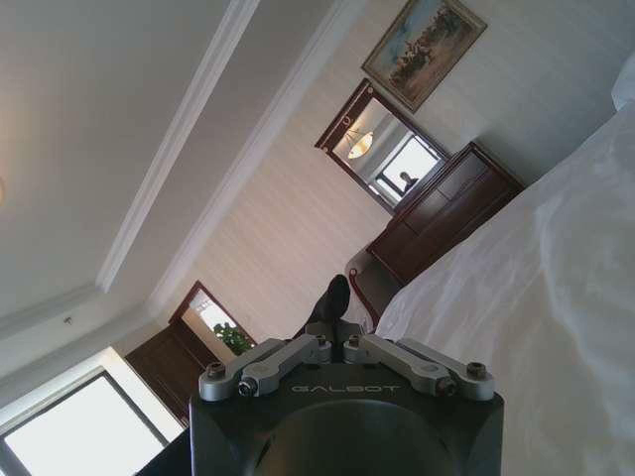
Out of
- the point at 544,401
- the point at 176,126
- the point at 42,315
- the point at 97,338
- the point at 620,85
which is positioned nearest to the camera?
the point at 544,401

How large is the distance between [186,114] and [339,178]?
1.442 meters

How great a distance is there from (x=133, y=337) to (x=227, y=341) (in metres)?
1.180

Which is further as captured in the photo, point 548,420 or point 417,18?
point 417,18

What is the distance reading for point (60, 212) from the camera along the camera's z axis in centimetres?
271.1

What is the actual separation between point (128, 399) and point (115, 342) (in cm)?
72.5

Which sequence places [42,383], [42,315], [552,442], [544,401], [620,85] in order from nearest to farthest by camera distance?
[552,442], [544,401], [620,85], [42,315], [42,383]

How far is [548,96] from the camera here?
2.752 metres

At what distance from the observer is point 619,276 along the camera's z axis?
43.3 cm

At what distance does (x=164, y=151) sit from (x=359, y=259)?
1.779 meters

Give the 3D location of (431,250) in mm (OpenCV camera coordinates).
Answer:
(899, 72, 2965)

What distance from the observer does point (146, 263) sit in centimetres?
413.6

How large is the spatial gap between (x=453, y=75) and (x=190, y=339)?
4271mm

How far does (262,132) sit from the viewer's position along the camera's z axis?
3.788 meters

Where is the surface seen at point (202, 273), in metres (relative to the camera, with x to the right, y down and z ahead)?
(-1.336, 0.390, 4.700)

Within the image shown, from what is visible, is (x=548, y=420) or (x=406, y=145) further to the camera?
(x=406, y=145)

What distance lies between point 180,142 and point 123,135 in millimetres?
473

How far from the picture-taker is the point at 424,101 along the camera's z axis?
3.117 metres

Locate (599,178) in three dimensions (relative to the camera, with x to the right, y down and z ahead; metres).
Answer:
(0.505, -0.111, 0.679)

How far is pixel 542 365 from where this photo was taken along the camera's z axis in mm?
422

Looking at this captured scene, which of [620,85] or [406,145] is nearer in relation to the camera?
[620,85]

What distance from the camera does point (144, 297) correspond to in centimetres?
483.9

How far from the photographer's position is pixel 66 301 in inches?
140.07
